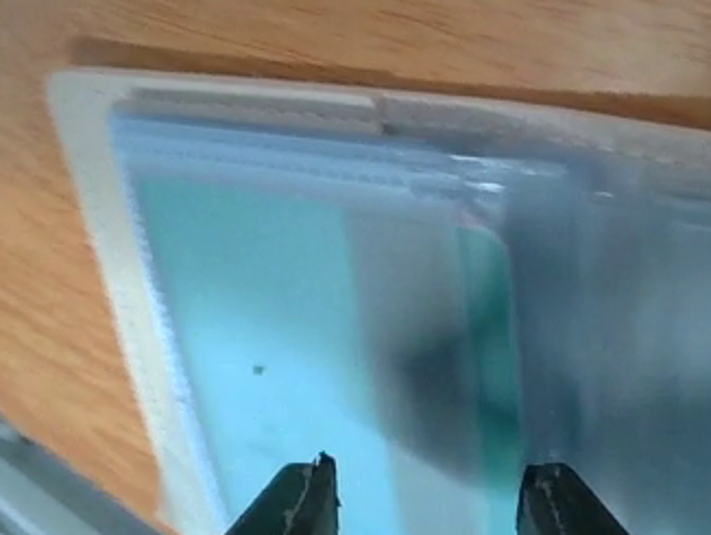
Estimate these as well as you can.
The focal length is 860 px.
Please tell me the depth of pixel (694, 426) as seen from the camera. That's 3.5in.
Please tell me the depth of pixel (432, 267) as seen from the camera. That's 3.9in.
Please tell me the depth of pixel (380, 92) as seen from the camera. That's 3.7in.
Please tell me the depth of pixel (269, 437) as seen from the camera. That's 5.3in.
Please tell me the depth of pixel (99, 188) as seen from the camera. That's 5.4in.
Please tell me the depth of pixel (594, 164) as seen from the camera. That's 3.1in.
